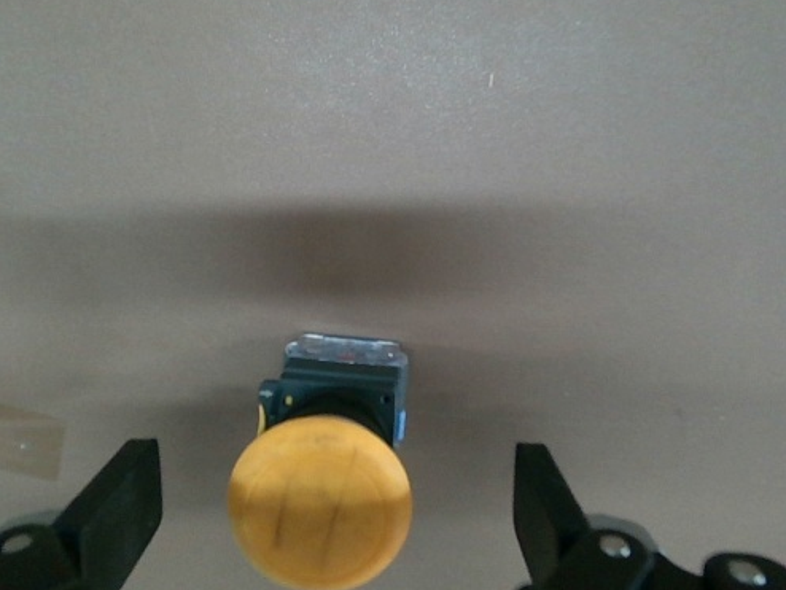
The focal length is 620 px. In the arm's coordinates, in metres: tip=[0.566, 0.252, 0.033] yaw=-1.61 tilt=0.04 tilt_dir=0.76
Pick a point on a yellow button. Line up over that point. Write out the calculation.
Yellow button: at (319, 489)
Spot straight below the gripper: (343, 460)
Offset right in the image ≈ -0.002 m
Offset up in the image ≈ 0.012 m, ignoring height (the point only appears below the landing spot because of the viewpoint)
Image right, in the arm's axes = (cos(yaw), sin(yaw)) = (cos(-1.61), sin(-1.61)) = (-0.039, -0.999)
Image up, in the arm's axes = (-sin(yaw), cos(yaw)) = (0.999, -0.039)
Move = offset right · image right + offset up · image up = -0.002 · (-0.039, -0.999) + 0.012 · (0.999, -0.039) = (0.012, 0.002) m
Target = tip + move = (0.566, 0.252) + (0.012, 0.002) = (0.578, 0.254) m
Length of the move = √(0.012² + 0.002²) = 0.012 m
Already lined up (within 0.02 m)? 0.012 < 0.02, so yes
